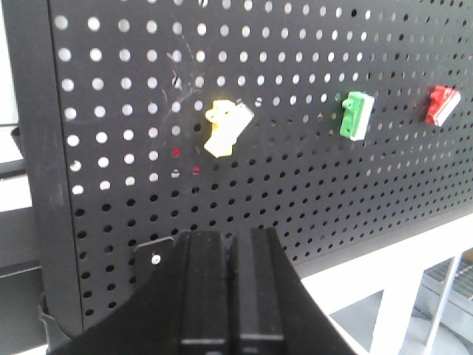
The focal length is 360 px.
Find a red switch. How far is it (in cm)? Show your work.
Pixel: (446, 97)
Edge pixels: (438, 126), (447, 87)
Size in the image = sqrt((447 - 438)^2 + (126 - 87)^2) = 40 px
Physical size ≈ 3.8 cm
Distance = focal length * physical size / size in the image = 360 * 3.8 / 40 = 34.2 cm
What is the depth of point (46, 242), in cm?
22.6
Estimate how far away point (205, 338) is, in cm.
6.8
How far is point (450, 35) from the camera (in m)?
0.358
